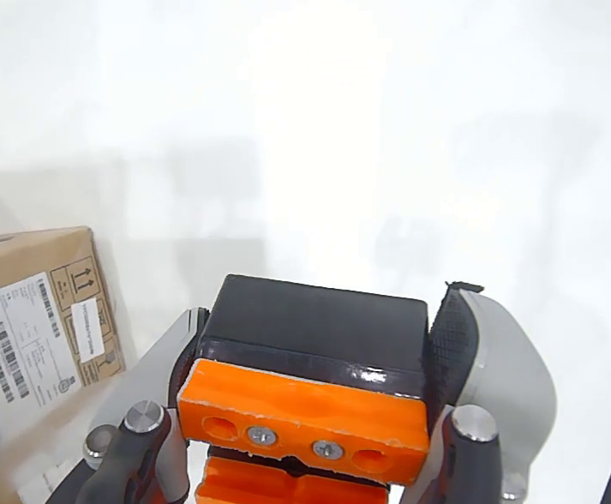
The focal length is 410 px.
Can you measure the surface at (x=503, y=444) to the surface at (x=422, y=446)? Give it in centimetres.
approximately 1.6 centimetres
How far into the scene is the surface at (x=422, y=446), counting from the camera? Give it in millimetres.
approximately 88 millimetres
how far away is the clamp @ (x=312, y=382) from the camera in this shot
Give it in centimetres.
approximately 9.9 centimetres
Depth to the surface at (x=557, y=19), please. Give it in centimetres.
approximately 24.0 centimetres
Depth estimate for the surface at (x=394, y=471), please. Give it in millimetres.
approximately 91 millimetres
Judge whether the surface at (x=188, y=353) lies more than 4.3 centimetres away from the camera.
yes
